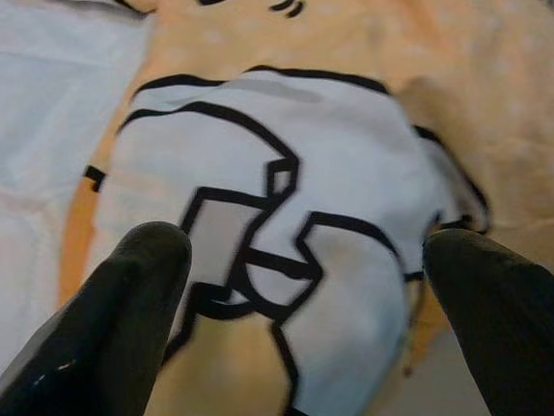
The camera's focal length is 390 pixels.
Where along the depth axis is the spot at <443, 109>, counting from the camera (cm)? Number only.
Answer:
21.5
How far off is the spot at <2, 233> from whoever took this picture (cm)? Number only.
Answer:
16.5
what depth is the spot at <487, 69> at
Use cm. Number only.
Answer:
22.8
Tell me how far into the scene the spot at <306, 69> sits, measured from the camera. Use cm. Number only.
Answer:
20.1
